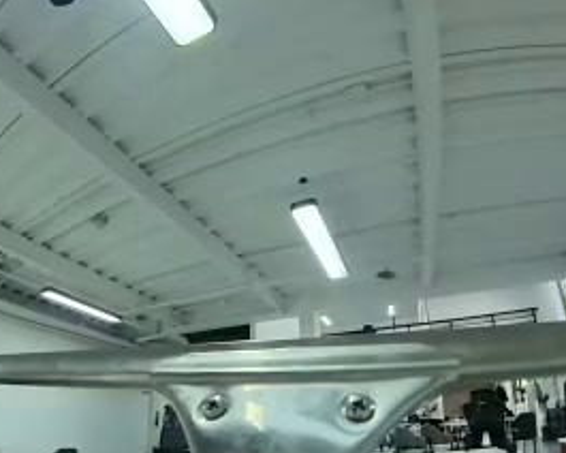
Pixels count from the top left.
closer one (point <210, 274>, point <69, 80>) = point <69, 80>
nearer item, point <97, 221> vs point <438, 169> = point <438, 169>
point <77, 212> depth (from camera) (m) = 2.64
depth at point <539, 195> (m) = 2.51
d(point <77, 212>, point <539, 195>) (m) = 4.02
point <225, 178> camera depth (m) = 2.46
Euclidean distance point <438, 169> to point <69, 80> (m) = 2.29
